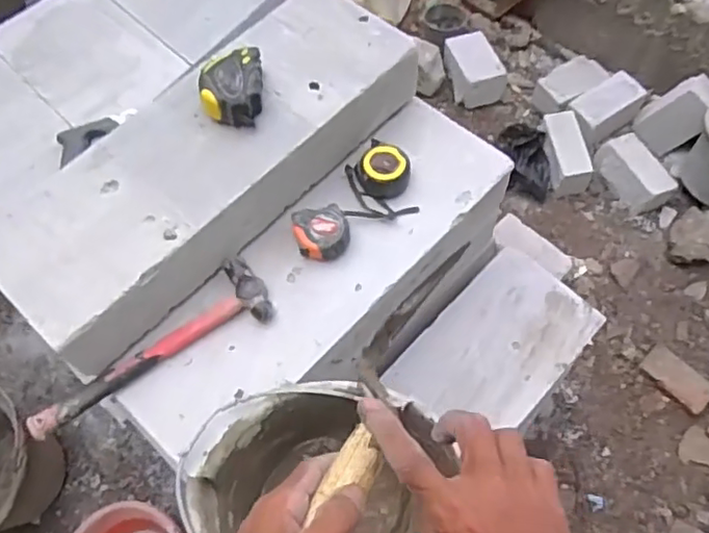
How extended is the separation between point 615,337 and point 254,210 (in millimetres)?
938

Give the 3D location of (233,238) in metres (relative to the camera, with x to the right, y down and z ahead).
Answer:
(-0.147, -0.034, 0.779)

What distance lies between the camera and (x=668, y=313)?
4.527ft

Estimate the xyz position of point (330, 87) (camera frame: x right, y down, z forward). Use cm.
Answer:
(-3.0, -21.8, 78.2)

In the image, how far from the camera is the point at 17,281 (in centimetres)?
68.5

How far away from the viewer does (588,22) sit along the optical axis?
156.3 centimetres

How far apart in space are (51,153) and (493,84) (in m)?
1.052

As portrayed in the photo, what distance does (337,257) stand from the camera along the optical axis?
799 mm

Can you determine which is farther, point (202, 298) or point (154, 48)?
point (154, 48)

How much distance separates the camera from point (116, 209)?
723 millimetres

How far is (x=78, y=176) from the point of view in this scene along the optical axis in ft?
2.444

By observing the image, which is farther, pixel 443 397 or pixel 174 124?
pixel 443 397

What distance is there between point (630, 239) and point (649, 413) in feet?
1.271

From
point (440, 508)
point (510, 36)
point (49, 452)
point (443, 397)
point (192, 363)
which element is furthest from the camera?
point (510, 36)

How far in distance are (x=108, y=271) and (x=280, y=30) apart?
1.251ft

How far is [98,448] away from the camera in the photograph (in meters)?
1.309

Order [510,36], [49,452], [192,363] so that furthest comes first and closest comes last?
[510,36]
[49,452]
[192,363]

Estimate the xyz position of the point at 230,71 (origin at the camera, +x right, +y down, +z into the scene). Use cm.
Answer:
(-14.5, -22.8, 74.9)

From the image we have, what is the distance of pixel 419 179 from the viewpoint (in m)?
0.836

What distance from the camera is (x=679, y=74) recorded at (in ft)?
4.861

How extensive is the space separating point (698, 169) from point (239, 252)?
3.719 ft

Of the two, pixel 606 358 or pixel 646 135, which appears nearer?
pixel 606 358

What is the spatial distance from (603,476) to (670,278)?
455mm
